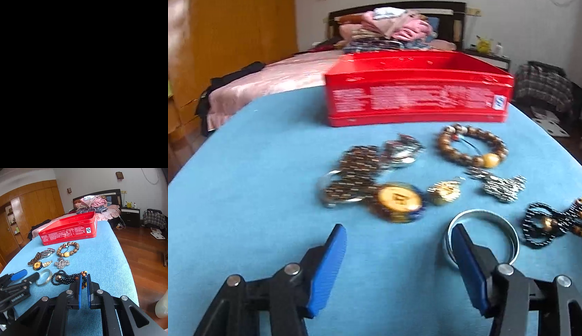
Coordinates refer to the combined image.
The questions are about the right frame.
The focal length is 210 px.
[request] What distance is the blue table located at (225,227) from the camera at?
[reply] 0.14 m.
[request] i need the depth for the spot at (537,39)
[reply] It's roughly 1.41 m from the lens.
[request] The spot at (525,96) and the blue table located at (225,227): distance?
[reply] The distance is about 2.30 m.
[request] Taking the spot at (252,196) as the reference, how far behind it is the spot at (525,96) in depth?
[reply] I'd say 1.45 m.
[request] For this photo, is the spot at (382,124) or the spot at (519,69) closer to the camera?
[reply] The spot at (382,124) is the nearer one.
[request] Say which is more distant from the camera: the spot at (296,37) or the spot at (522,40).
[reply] The farther one is the spot at (296,37).
